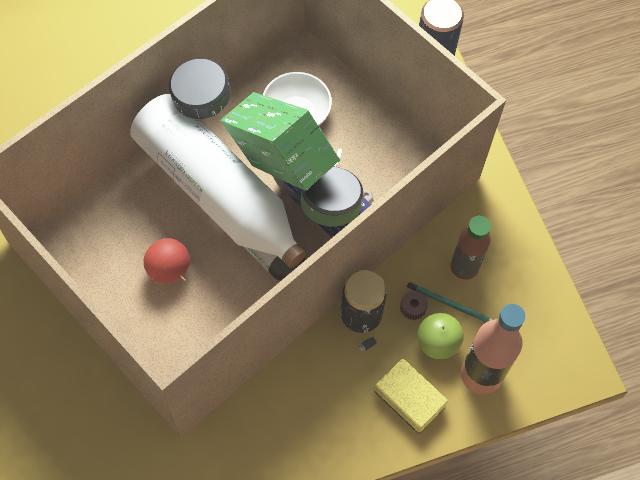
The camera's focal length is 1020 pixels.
| spatial distance the sponge near (410,396) to the can near (333,198) | 0.29 meters |
| viewer distance to the bottle near (215,179) | 1.41 meters |
| depth at the box near (281,140) | 1.32 meters |
| the spot at (240,59) z-depth | 1.62 meters |
